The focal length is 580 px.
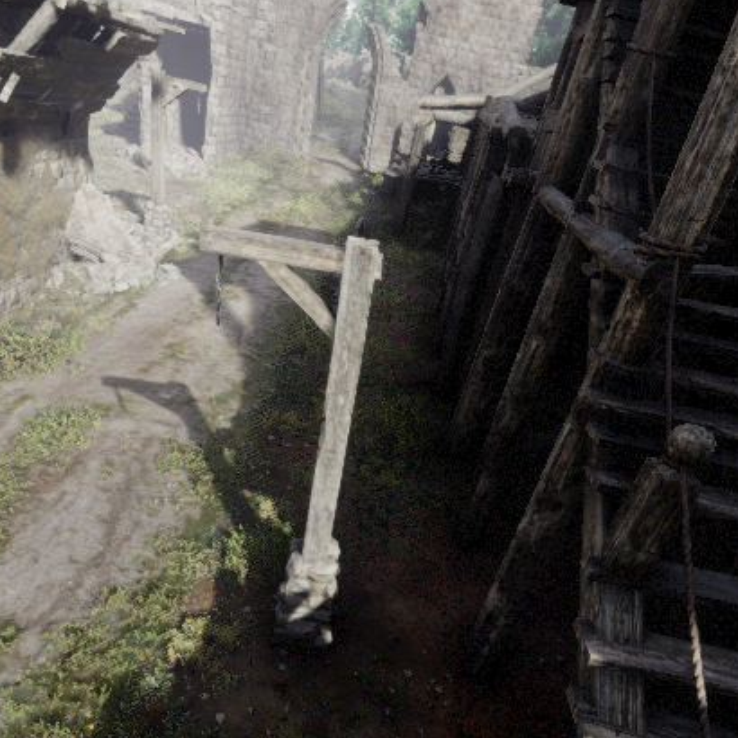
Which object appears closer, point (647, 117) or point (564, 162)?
point (647, 117)

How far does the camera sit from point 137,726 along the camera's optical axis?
568 cm

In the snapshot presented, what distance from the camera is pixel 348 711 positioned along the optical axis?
6.13m

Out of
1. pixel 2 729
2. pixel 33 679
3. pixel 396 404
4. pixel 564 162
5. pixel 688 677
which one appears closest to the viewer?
pixel 688 677

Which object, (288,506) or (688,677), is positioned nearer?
(688,677)

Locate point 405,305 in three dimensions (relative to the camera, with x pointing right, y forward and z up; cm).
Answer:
(118, 1796, 188)

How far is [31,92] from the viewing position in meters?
12.3

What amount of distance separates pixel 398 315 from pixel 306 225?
7438mm

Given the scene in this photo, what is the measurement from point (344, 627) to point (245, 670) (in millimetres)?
1346

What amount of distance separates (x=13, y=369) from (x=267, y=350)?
16.6 feet

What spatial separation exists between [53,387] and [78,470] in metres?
2.63

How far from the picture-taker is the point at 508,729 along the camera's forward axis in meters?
6.08

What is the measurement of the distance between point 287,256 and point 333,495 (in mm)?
2537

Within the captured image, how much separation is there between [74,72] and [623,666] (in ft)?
48.2

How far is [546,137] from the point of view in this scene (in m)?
10.2

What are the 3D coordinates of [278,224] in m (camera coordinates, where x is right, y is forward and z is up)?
(-3.40, 22.73, 5.40)

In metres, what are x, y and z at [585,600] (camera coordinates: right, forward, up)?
(1.66, 4.19, -1.77)

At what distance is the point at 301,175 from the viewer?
30.0 meters

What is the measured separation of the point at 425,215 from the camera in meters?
27.8

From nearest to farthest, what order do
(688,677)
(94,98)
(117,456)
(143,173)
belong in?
(688,677)
(117,456)
(94,98)
(143,173)

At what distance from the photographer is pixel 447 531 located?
9.09 meters

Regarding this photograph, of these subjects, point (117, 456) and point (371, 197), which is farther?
point (371, 197)

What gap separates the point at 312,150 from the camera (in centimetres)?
3545
